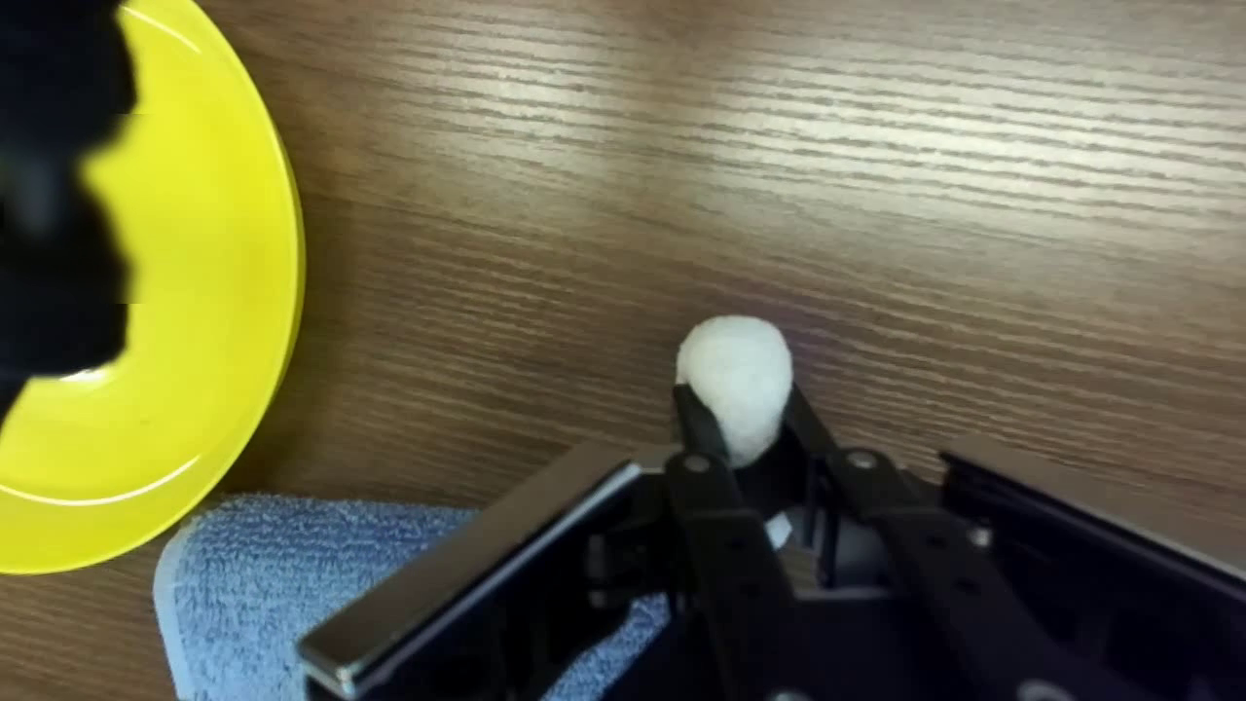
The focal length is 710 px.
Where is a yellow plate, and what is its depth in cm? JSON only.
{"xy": [123, 434], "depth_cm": 22.8}
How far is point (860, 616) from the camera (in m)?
0.093
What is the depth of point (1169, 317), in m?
0.187
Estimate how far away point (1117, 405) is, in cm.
19.0
